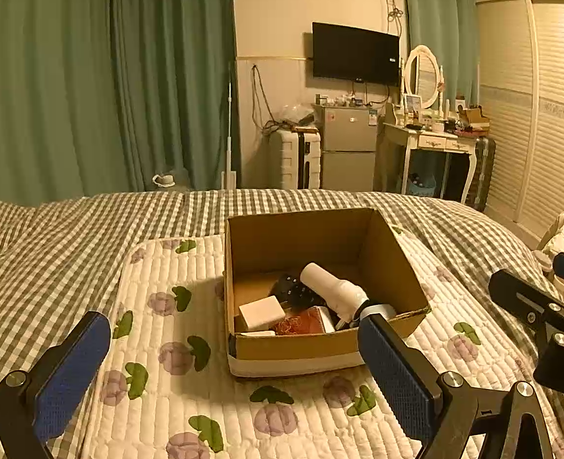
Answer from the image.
**Camera-wise, the spot at (93, 16) or the spot at (42, 112), which is closer?**
The spot at (42, 112).

**Determine the distance from the spot at (63, 381) to the spot at (195, 256). Roughly is fine.**
Approx. 0.43 m.

**Let me know whether the spot at (63, 381) is farther from the camera than 0.05 m. (Y/N)**
Y.

**What depth would a depth sensor at the camera report for the spot at (227, 2)? Roughly is fine.**
Approx. 1.74 m.

**The spot at (174, 129) vs the spot at (195, 256), which is nearer the lens?**
The spot at (195, 256).

**Estimate how far from the lens the spot at (38, 146) is. Roughly is fine.**
Approx. 0.98 m.

